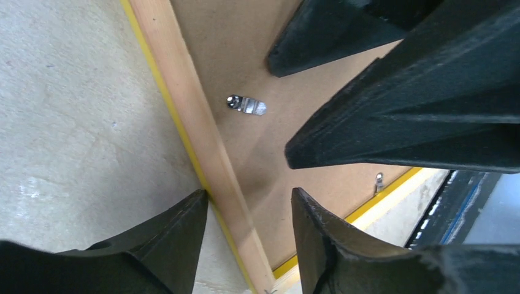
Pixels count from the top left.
the small metal clip at (248, 105) distance to camera ... 5.5 inches.
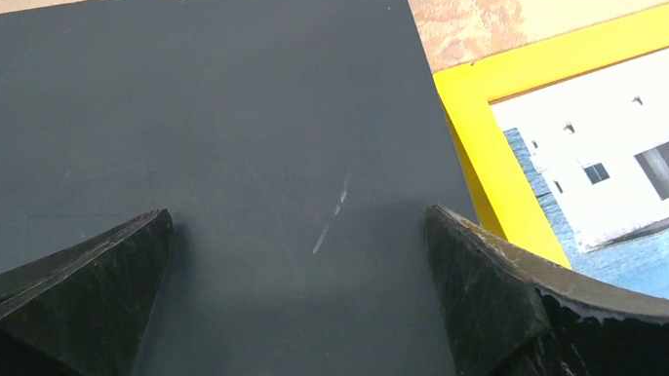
the black board at (225, 100) distance to camera ... 6.7 inches.
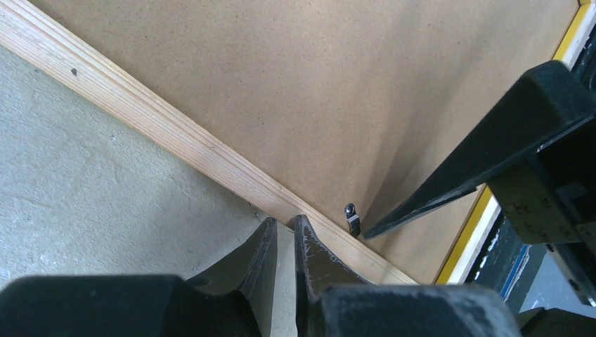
the small metal clip distance to camera ... 7.1 inches.
